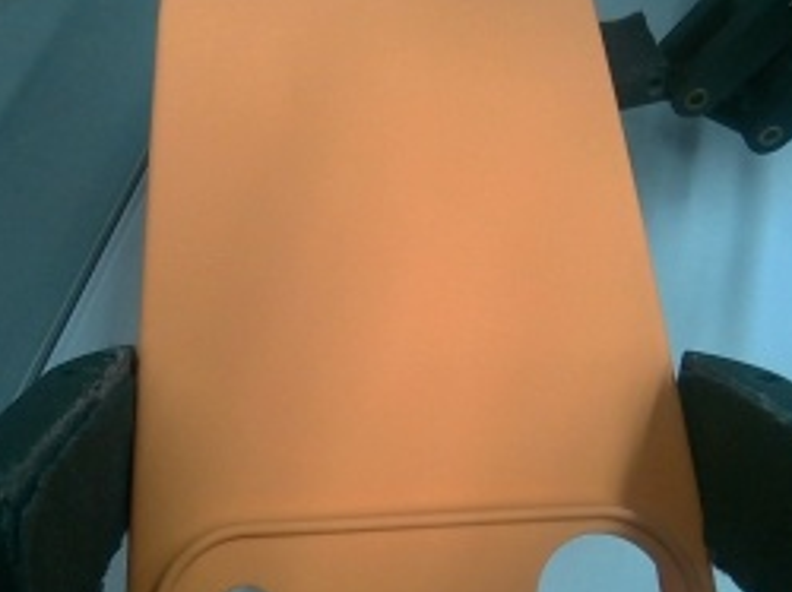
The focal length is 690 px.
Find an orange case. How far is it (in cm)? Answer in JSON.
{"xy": [413, 409], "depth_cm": 8.3}
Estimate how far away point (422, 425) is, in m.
0.082
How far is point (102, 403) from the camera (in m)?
0.077
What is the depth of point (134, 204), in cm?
17.1
